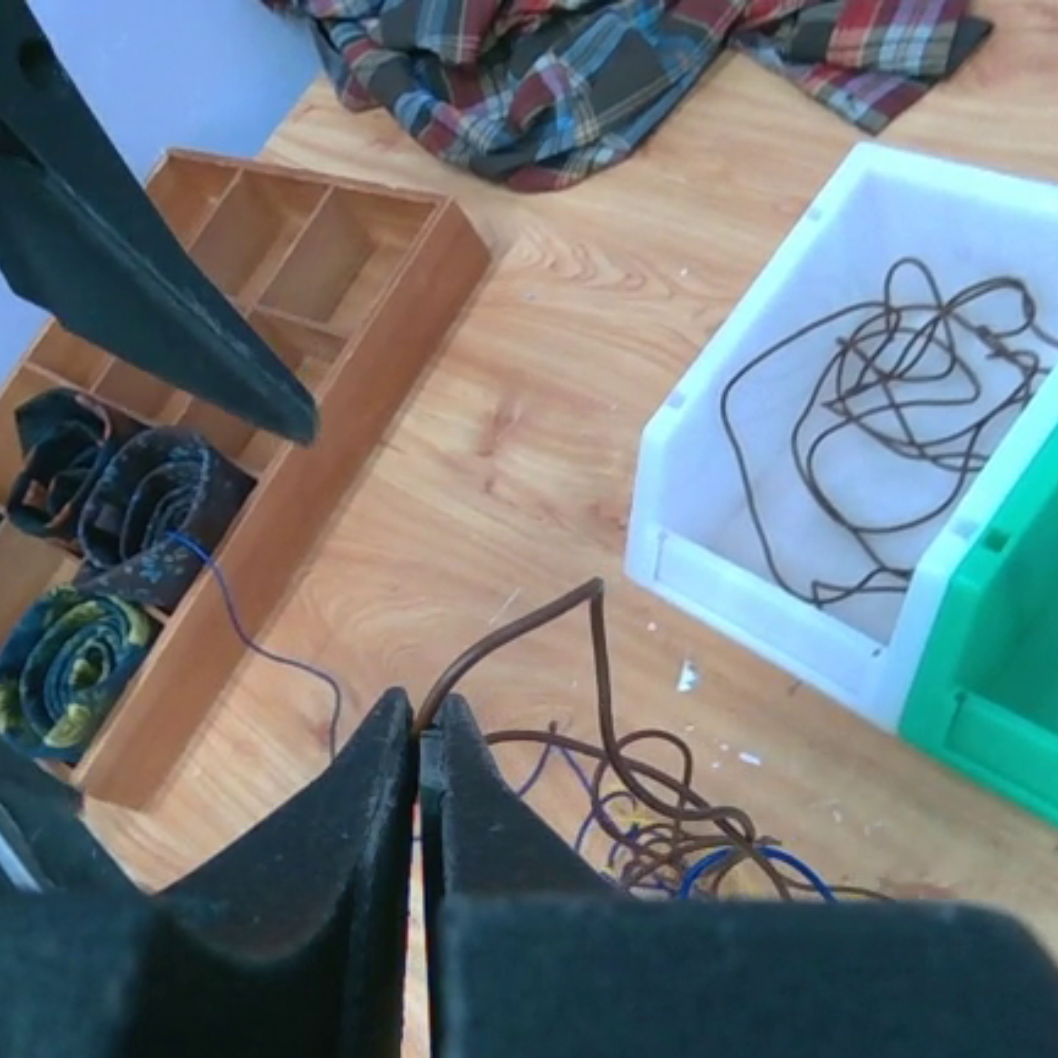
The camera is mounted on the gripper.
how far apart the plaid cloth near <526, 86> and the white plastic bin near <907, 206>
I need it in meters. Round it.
0.26
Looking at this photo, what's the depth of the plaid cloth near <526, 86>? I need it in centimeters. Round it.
58
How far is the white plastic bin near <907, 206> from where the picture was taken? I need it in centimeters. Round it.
39
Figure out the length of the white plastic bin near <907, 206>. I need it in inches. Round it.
7
